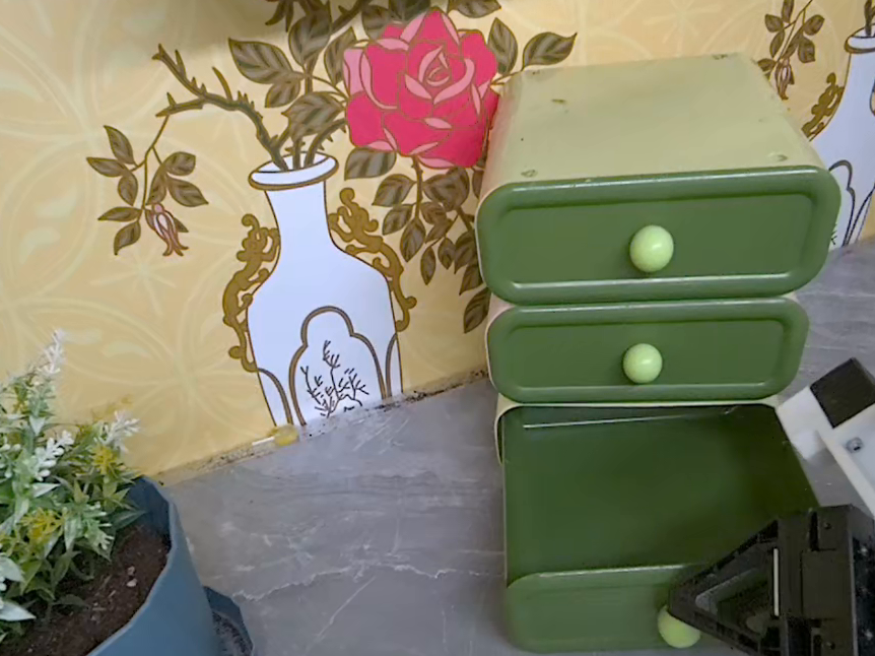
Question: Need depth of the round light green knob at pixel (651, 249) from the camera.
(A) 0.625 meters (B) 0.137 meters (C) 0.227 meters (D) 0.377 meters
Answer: (D) 0.377 meters

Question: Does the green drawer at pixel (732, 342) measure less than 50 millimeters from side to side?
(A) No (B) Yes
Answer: (A) No

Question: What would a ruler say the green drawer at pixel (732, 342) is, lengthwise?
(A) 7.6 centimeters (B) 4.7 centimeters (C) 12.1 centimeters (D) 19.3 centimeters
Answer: (D) 19.3 centimeters

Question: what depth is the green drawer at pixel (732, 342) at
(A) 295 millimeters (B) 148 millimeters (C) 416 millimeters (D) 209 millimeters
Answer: (C) 416 millimeters

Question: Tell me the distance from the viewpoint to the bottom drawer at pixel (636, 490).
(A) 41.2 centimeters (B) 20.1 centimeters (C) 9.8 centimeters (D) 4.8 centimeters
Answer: (A) 41.2 centimeters

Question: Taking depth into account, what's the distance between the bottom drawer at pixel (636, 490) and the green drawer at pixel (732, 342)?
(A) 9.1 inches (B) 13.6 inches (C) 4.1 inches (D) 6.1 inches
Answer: (C) 4.1 inches

